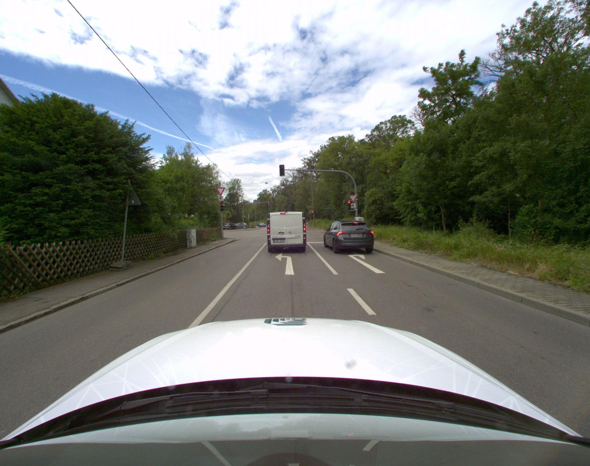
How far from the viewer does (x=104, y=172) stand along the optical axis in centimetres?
782

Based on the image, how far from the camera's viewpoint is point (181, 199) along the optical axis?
13.7m

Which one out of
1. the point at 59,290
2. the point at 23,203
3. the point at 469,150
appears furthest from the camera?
the point at 469,150

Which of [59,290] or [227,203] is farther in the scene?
[227,203]

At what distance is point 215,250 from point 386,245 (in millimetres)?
9277

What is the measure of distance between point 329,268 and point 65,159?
8101mm

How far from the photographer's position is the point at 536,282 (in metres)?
5.64

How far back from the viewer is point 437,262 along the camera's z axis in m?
8.22

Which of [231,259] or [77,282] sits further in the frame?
[231,259]

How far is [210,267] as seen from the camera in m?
8.67

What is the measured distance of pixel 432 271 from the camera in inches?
290

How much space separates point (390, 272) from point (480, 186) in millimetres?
11904

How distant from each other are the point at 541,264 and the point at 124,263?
11.5 metres

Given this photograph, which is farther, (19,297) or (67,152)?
(67,152)

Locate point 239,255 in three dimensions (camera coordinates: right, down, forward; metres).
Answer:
(-2.51, 0.99, 11.57)

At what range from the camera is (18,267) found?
5345mm

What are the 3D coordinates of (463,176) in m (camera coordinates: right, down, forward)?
(10.46, -3.52, 16.49)

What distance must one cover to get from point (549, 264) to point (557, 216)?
575 centimetres

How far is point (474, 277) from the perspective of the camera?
6153 mm

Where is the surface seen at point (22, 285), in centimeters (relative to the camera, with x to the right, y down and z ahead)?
(-602, 114, 544)

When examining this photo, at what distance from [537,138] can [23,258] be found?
694 inches

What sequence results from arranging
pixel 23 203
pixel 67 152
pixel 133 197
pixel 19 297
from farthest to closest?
pixel 133 197 > pixel 67 152 > pixel 23 203 > pixel 19 297

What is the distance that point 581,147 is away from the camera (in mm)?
9352
